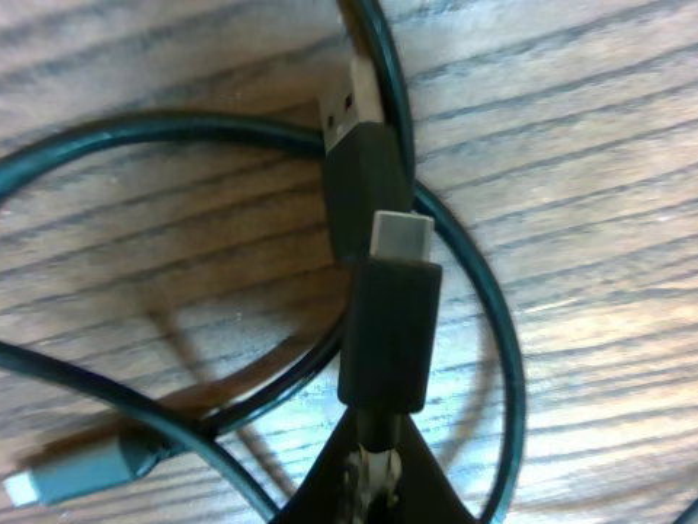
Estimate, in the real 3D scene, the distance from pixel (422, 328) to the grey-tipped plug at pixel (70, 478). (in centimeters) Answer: approx. 8.6 centimeters
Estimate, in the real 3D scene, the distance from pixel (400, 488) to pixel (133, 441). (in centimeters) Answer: approx. 6.6 centimeters
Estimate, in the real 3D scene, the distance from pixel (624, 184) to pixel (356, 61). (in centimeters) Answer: approx. 6.0 centimeters
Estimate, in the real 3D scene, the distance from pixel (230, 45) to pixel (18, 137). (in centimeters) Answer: approx. 4.0 centimeters
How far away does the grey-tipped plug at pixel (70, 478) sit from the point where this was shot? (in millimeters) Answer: approx. 103 millimeters
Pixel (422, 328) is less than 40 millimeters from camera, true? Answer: no
